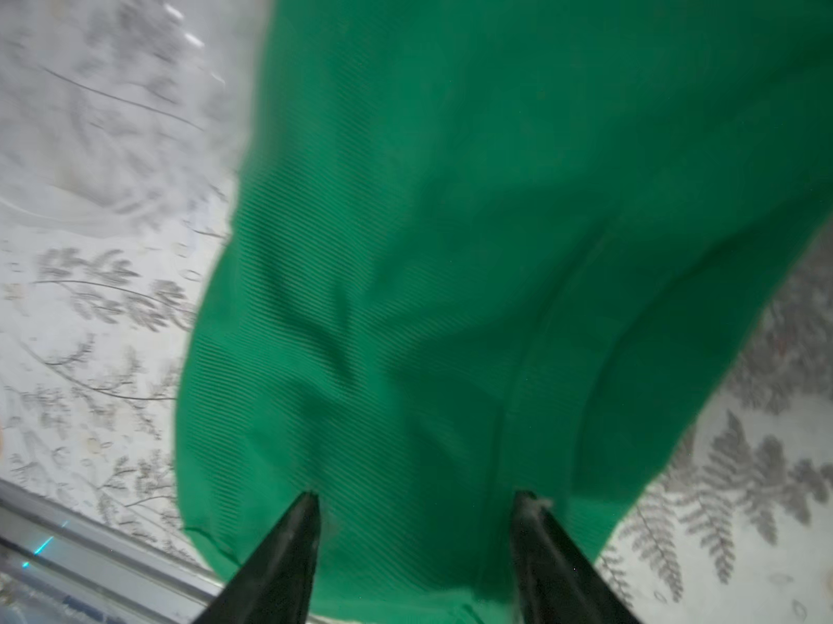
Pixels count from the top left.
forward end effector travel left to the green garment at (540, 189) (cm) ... 5.1
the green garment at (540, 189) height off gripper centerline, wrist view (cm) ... up: 7.1
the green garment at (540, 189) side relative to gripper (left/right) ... right
